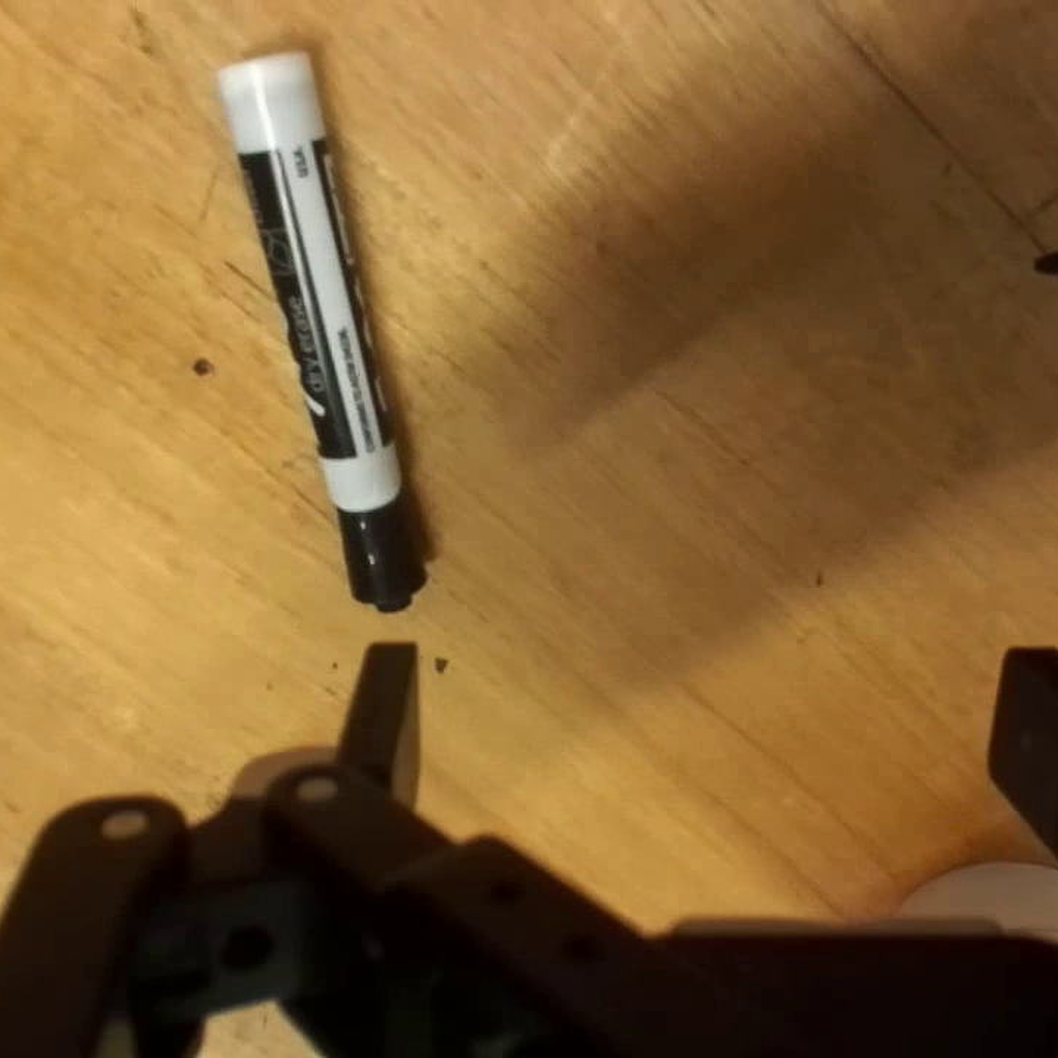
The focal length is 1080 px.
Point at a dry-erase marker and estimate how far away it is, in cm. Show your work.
Pixel: (321, 293)
Edges: (288, 344), (370, 324)
Apparent size = sqrt((370 - 288)^2 + (344 - 324)^2) = 84 px
Actual size: about 1.7 cm
Distance = focal length * actual size / apparent size = 1080 * 1.7 / 84 = 21.9 cm
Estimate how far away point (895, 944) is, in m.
0.095
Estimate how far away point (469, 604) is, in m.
0.265
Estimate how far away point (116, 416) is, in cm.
25.4
